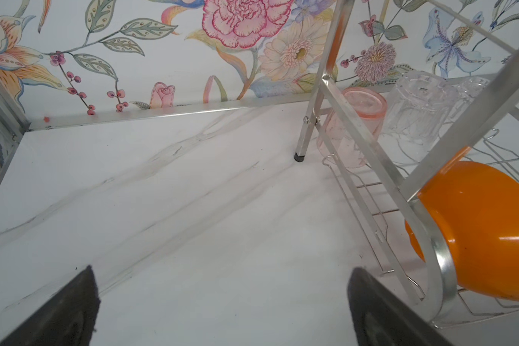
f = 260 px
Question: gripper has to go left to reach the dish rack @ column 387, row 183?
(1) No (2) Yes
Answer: (1) No

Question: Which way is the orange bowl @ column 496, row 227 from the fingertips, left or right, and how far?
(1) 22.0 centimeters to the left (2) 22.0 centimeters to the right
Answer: (2) 22.0 centimeters to the right

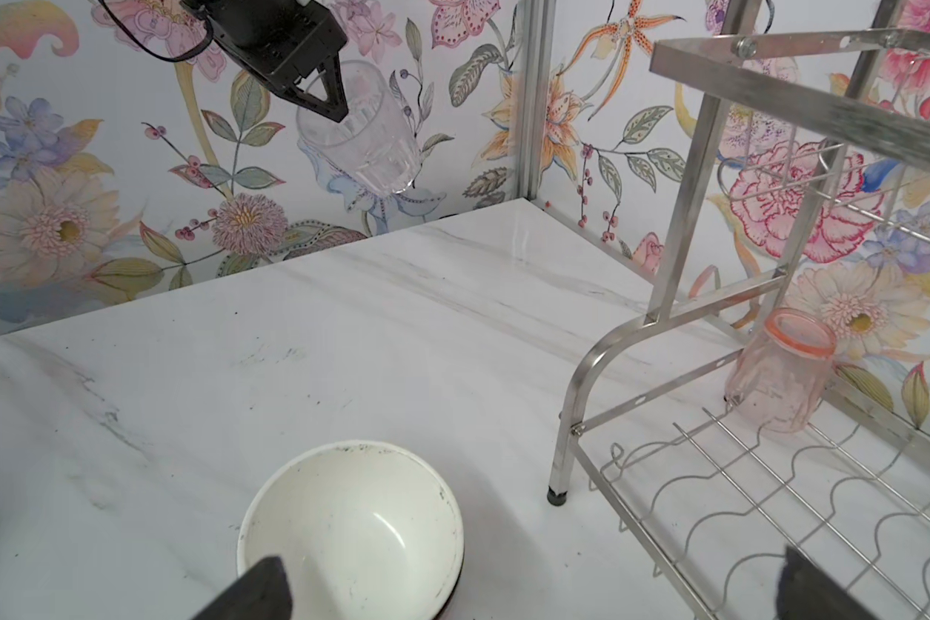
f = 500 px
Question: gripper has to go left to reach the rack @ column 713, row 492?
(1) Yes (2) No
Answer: (2) No

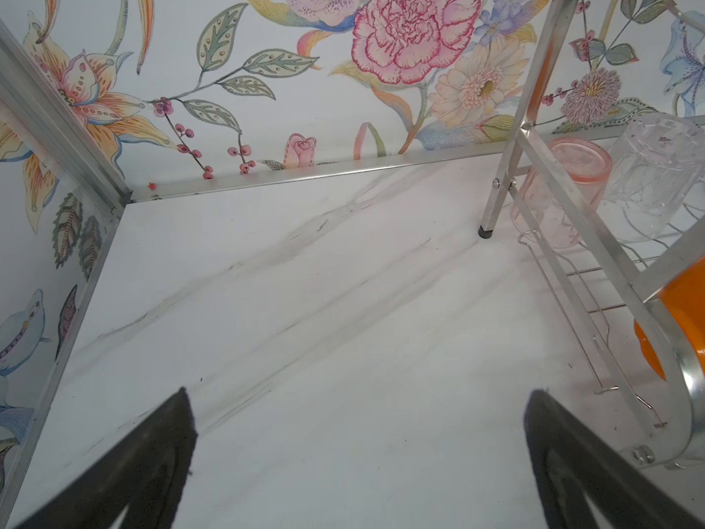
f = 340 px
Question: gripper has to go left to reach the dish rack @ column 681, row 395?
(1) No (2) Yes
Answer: (1) No

